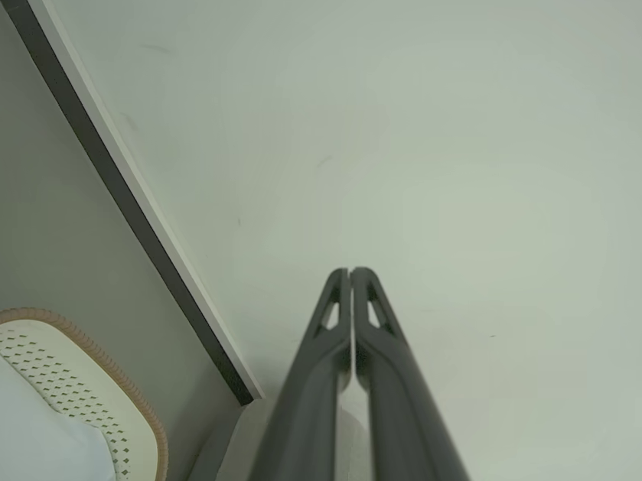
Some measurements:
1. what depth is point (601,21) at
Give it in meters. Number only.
0.431
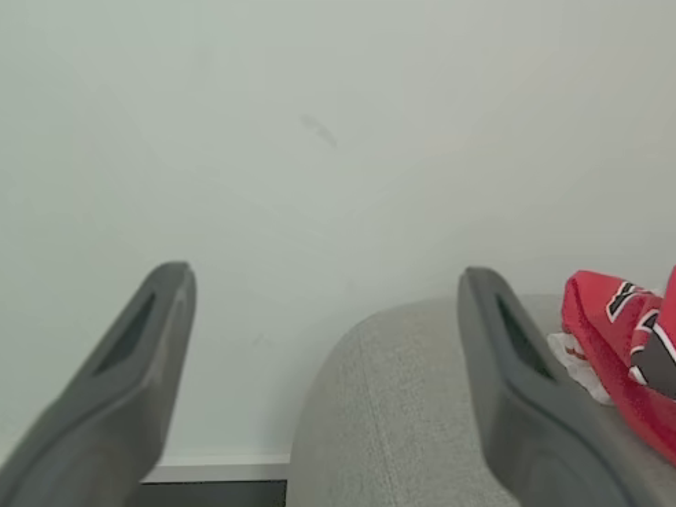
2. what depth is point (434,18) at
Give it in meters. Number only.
0.559
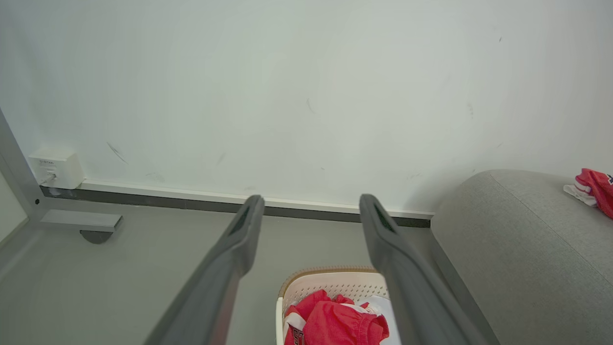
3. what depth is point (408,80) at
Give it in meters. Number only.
0.582
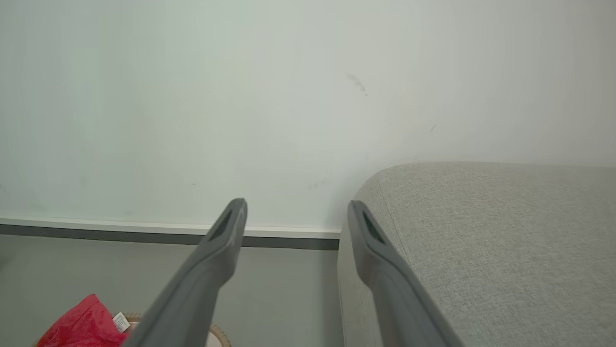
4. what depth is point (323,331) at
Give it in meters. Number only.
0.501
